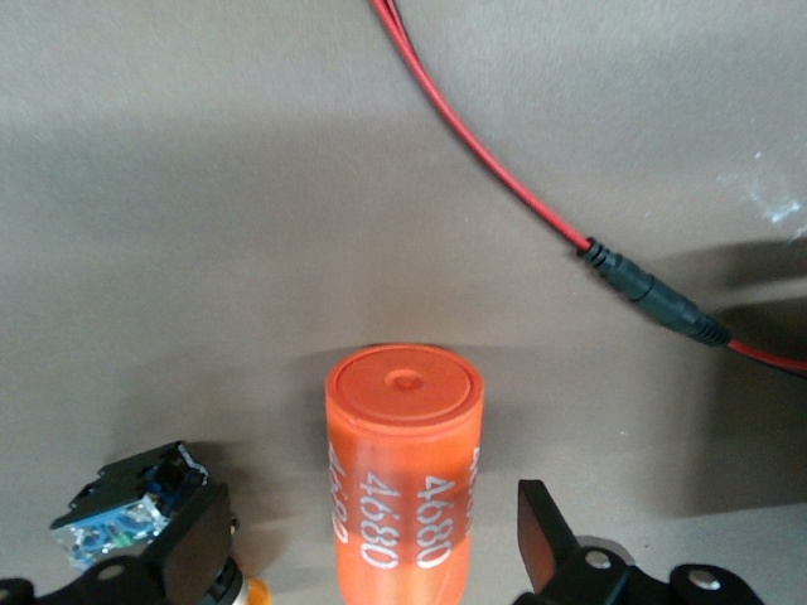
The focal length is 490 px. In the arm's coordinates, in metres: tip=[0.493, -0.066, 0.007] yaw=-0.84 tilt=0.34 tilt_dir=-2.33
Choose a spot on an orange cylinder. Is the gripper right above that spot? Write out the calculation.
Orange cylinder: pixel (404, 493)
Where the gripper would land: (376, 492)
Gap right in the picture ~ 0.009 m
Gap up in the picture ~ 0.025 m
Picture right, in the arm's axes = (cos(yaw), sin(yaw)) = (cos(-0.84), sin(-0.84)) = (0.667, -0.745)
Picture up, in the arm's axes = (-sin(yaw), cos(yaw)) = (0.745, 0.667)
Move = gap right * picture right + gap up * picture up = 0.009 * (0.667, -0.745) + 0.025 * (0.745, 0.667) = (0.025, 0.010) m
New position = tip + move = (0.493, -0.066) + (0.025, 0.010) = (0.518, -0.056) m
Distance to move = sqrt(0.025**2 + 0.010**2) = 0.027 m
Lined up (within 0.02 m)? 0.027 >= 0.02, so no
